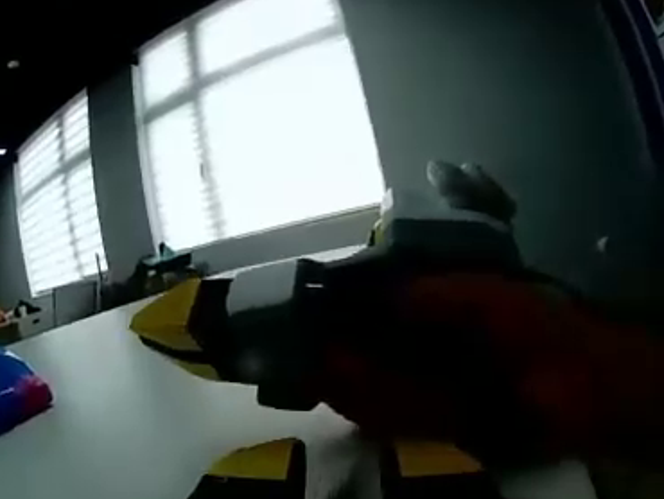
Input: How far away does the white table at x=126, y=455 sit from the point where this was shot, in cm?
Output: 17.5 centimeters
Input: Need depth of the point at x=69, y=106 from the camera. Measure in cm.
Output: 297.8 centimeters
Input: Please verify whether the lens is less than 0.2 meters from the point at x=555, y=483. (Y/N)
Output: Y
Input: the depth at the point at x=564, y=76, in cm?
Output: 159.4 centimeters
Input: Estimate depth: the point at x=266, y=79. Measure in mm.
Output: 2241 millimeters
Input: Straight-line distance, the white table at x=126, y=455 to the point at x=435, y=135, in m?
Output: 1.972 meters
